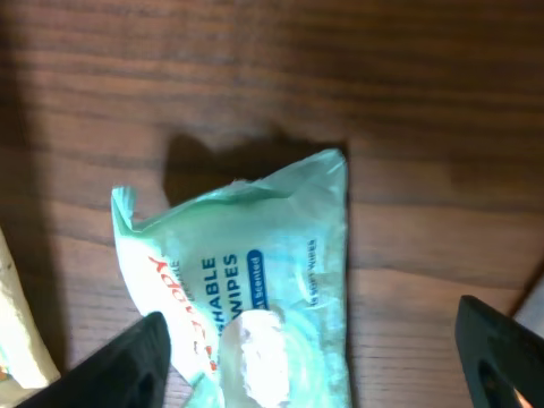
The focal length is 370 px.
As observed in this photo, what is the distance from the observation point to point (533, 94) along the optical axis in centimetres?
11.5

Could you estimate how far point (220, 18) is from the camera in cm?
12.3

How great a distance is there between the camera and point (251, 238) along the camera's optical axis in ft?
0.347

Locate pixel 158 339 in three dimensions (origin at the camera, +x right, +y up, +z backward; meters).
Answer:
(-0.025, -0.030, -0.084)

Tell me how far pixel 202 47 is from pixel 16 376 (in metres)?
0.144

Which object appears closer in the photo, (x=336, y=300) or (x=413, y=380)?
(x=336, y=300)

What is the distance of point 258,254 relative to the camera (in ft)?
0.346

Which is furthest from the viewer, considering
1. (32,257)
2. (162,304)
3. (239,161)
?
(32,257)

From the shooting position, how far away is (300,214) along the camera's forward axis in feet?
0.362

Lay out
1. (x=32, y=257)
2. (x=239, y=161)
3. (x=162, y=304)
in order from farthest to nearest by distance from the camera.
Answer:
(x=32, y=257)
(x=239, y=161)
(x=162, y=304)

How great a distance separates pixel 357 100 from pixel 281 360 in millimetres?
88

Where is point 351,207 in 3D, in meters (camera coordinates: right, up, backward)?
(0.030, -0.001, -0.133)

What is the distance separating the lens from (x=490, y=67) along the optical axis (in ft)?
0.376

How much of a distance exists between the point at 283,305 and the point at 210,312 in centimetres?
2.1

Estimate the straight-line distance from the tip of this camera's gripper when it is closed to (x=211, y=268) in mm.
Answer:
31

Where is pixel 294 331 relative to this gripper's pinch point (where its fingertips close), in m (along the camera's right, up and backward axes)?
(-0.001, -0.005, -0.018)

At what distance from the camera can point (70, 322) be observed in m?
0.163

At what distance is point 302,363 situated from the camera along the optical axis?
0.379ft

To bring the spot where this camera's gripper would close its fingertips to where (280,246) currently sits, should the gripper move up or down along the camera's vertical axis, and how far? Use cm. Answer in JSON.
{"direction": "up", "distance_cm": 2.2}

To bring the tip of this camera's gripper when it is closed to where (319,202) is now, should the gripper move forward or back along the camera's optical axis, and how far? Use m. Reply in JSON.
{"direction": "forward", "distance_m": 0.019}

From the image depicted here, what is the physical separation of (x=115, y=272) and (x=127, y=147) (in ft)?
0.169

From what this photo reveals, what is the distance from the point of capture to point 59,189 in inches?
5.81

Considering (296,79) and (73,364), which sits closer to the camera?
(296,79)

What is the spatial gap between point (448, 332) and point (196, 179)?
0.318 feet

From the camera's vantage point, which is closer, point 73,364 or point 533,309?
point 533,309

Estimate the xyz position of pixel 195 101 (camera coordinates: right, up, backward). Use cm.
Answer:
(-2.6, 3.6, -13.2)

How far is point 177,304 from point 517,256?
0.396 ft
